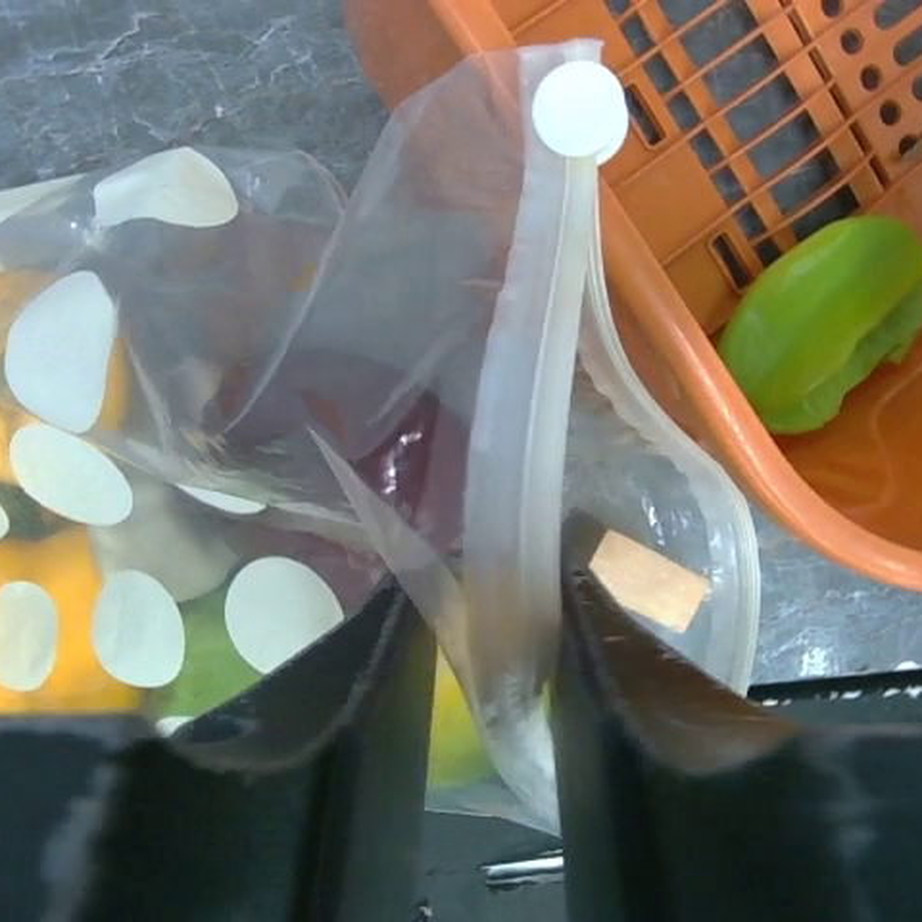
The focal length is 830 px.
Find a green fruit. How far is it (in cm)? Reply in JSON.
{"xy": [834, 312], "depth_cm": 28.0}
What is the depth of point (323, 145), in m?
0.30
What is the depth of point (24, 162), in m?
0.28
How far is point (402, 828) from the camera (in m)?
0.10
